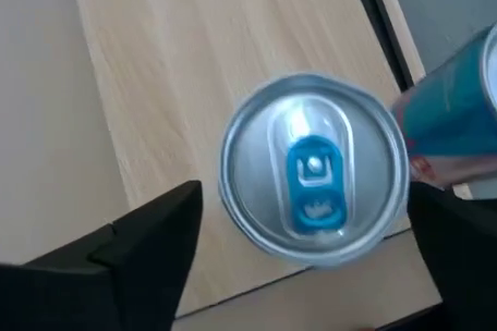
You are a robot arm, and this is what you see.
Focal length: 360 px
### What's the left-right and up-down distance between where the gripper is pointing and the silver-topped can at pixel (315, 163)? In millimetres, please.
1 millimetre to the right / 12 millimetres up

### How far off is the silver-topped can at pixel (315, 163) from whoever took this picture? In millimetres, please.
approx. 104 millimetres

